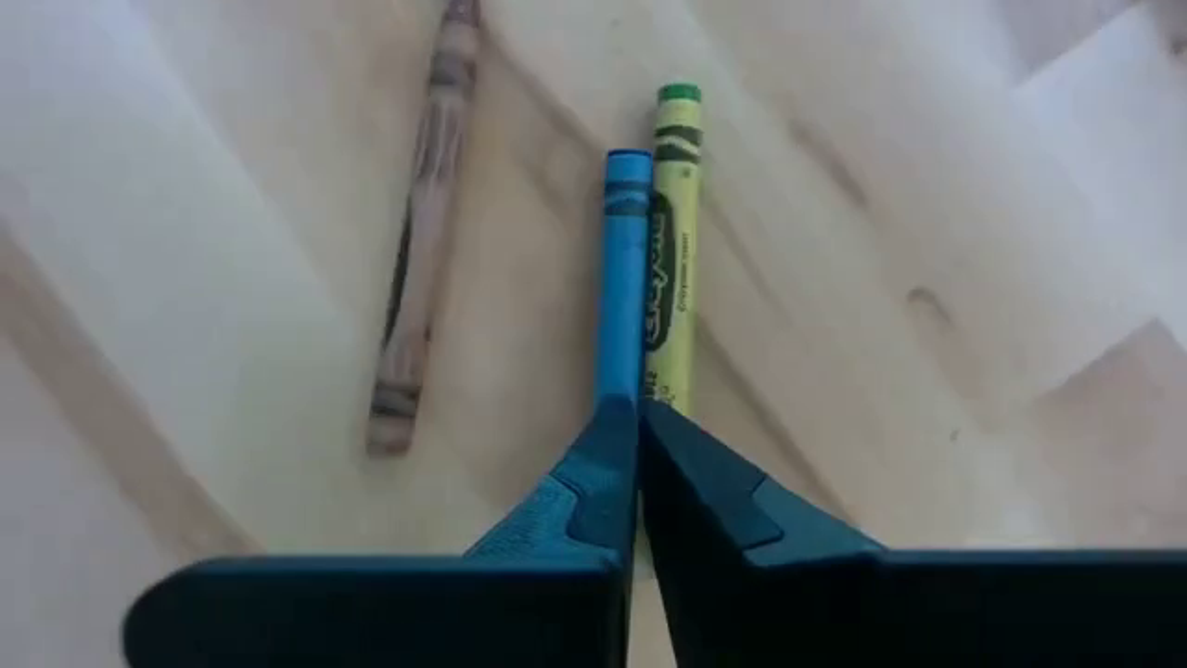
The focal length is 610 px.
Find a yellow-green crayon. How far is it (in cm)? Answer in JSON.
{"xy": [670, 323], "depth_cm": 10.3}
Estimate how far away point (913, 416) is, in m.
0.11
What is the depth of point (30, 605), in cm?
10.9
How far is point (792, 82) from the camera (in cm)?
10.8
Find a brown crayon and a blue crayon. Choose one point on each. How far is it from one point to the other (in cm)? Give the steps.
Brown crayon: pixel (451, 77), depth ≈ 10.4 cm
Blue crayon: pixel (627, 164), depth ≈ 10.0 cm
Difference across the image ≈ 3.4 cm
Depth difference = 10.4 − 10.0 = 0.4 cm
Total distance = √(difference across the image² + depth difference²) = √(3.4² + 0.4²) = 3.4 cm
